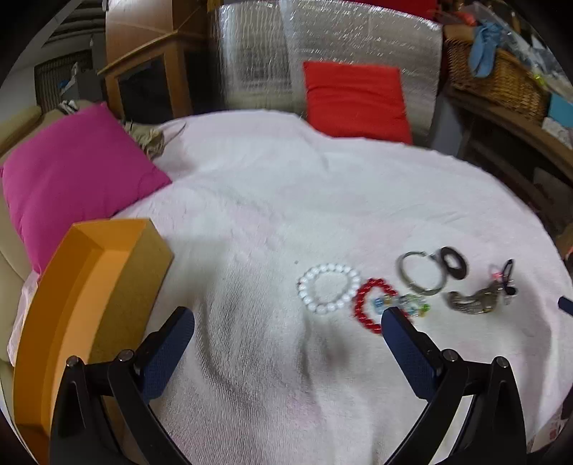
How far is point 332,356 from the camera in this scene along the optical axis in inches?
6.58

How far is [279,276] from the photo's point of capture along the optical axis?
23.5cm

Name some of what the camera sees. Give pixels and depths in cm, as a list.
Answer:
- bed [322,186]: 35.9 cm

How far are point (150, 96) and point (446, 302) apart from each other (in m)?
1.09

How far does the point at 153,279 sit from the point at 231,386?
137 millimetres

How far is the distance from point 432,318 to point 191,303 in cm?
24.8

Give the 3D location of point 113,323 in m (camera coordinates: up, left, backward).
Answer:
(-0.067, 0.149, -0.138)

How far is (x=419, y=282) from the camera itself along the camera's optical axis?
210 mm

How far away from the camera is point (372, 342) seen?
0.565 feet

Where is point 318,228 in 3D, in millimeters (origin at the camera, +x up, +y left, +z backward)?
(22, -42, -281)

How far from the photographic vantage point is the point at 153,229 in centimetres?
20.3

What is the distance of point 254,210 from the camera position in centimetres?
31.3

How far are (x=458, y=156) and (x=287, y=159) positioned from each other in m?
1.07

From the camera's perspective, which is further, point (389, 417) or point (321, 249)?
point (321, 249)

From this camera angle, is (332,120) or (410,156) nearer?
(410,156)

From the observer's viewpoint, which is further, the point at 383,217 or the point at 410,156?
the point at 410,156

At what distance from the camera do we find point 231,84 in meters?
0.78

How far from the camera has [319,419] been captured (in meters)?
0.13
